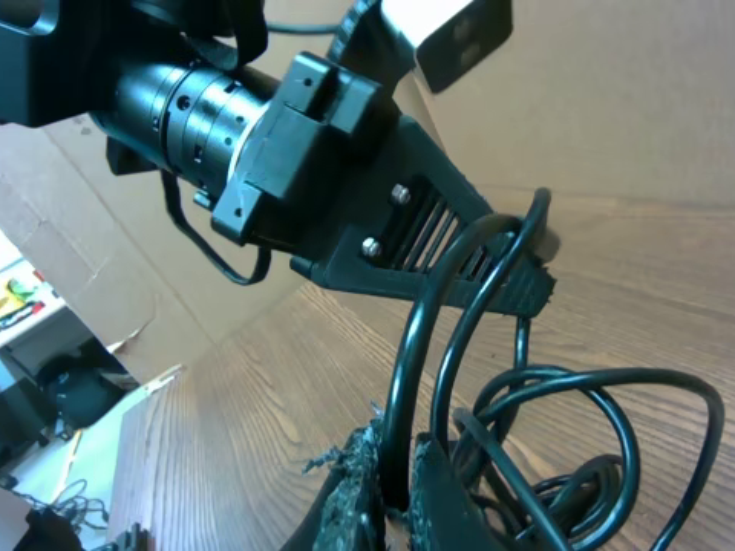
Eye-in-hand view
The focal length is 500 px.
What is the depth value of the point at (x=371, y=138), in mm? 158 millimetres.
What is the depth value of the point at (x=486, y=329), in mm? 589 millimetres.
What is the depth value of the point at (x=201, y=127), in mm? 185 millimetres.
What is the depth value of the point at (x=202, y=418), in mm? 780 millimetres.
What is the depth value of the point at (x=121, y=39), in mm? 202 millimetres.
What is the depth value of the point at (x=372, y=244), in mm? 169 millimetres.
